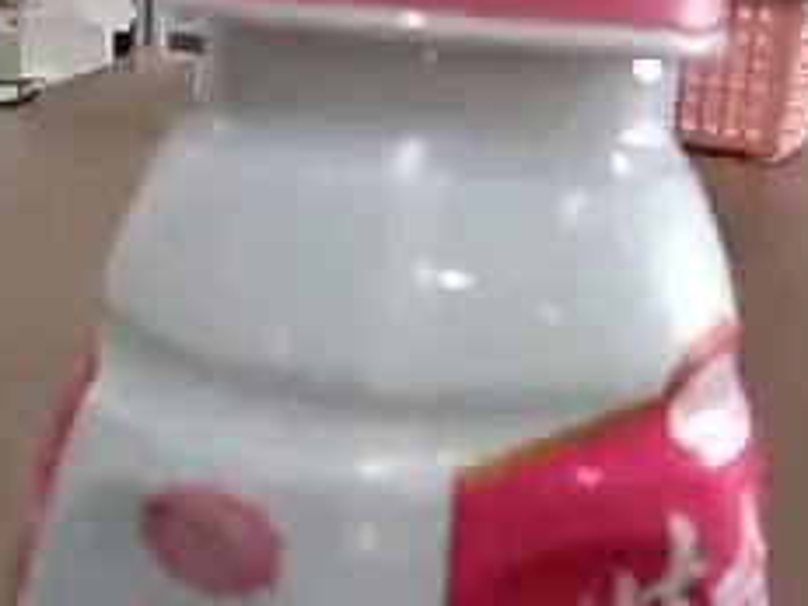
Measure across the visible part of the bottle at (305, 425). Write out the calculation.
Actual size ≈ 4.8 cm
Edges: (57, 425), (750, 425)
Size in the image = 750 - 57 = 693 px
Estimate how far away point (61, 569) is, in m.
0.091
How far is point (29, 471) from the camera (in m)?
0.460
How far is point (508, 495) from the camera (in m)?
0.085
